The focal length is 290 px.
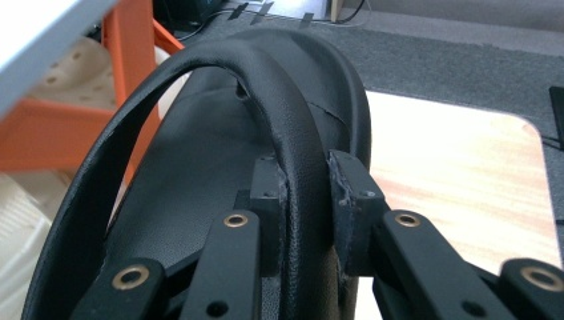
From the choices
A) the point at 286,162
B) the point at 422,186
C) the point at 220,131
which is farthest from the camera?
the point at 422,186

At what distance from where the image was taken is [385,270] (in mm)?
67

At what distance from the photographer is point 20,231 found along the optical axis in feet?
0.701

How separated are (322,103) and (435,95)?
3.804ft

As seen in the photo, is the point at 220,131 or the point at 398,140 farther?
the point at 398,140

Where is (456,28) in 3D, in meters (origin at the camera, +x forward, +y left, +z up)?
(1.348, -0.825, 0.614)

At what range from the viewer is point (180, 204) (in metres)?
0.145

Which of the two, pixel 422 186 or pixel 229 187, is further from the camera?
pixel 422 186

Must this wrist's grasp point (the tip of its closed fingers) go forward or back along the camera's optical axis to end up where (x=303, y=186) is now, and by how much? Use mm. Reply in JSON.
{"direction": "back", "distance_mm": 28}

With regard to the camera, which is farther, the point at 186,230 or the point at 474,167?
the point at 474,167

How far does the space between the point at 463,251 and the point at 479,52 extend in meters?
1.364

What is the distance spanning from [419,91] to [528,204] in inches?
40.90

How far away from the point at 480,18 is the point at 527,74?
1.303 ft

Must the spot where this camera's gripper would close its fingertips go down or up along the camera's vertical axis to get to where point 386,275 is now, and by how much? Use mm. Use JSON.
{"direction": "down", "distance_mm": 20}

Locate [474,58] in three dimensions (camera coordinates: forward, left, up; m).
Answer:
(1.234, -0.829, 0.436)

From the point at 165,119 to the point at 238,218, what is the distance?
13.4 centimetres

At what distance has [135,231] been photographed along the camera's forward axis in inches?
5.52

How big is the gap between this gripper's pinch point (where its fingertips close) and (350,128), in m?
0.048

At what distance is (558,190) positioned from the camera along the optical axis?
0.887 meters

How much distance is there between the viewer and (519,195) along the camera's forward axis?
23.9 centimetres

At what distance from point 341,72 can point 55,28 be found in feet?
0.468

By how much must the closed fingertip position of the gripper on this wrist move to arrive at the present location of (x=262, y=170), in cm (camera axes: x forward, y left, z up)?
(-2.5, 1.4, 0.3)

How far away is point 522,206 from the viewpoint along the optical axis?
0.768ft

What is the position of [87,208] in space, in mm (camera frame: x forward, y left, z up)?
(137, 93, -23)

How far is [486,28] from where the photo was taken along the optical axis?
1329mm

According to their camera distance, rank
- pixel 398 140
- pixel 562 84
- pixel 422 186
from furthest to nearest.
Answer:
pixel 562 84
pixel 398 140
pixel 422 186

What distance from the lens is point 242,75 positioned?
11.0 cm
